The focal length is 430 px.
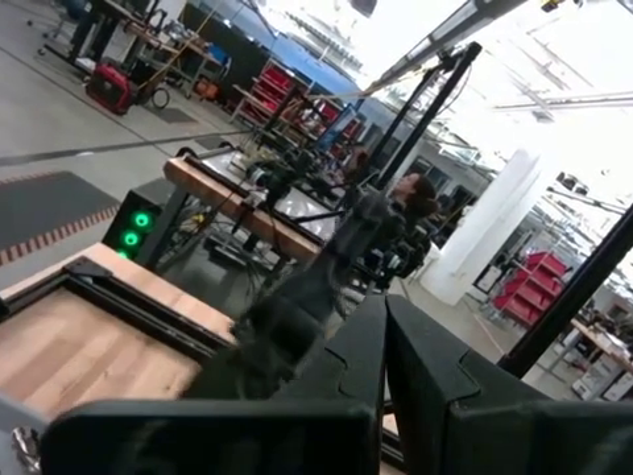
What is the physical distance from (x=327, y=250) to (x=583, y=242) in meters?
5.656

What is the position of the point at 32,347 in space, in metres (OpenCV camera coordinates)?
(-0.374, 0.146, 0.587)

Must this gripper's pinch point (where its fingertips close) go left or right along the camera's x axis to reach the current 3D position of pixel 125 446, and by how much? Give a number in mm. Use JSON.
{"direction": "left", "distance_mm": 34}

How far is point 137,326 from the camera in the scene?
738 mm

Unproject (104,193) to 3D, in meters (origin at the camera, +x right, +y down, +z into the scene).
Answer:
(-1.531, -0.320, 3.211)

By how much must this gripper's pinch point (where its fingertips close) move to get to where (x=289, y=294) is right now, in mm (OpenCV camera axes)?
(-45, 37, 321)

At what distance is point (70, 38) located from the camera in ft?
17.277

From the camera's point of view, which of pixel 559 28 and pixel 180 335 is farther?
pixel 559 28

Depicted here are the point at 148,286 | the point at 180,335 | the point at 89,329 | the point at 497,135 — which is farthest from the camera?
the point at 497,135

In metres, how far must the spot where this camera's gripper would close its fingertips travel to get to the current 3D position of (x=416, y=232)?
1.890

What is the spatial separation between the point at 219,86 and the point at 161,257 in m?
3.867

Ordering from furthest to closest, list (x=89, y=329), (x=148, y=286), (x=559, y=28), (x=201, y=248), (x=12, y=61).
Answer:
(x=12, y=61) → (x=559, y=28) → (x=201, y=248) → (x=148, y=286) → (x=89, y=329)

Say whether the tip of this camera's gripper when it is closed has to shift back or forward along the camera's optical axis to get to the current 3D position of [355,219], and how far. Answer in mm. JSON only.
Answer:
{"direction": "forward", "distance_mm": 408}

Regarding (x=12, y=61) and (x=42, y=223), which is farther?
(x=12, y=61)

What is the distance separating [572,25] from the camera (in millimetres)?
3193

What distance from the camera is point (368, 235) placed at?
51.1 cm

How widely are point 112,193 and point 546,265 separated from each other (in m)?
4.886

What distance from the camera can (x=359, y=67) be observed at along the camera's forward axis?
198.40 inches

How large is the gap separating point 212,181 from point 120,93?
3.755 metres

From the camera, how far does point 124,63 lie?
17.109ft

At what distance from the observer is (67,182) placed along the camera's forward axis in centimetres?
304.9

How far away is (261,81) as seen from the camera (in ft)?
17.505

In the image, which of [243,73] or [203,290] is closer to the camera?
[203,290]

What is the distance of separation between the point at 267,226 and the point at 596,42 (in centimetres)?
314.9

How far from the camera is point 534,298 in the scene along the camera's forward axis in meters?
5.276

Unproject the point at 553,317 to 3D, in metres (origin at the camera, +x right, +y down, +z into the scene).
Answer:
(0.408, 0.138, 0.703)

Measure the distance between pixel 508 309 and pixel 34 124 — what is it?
5.444m
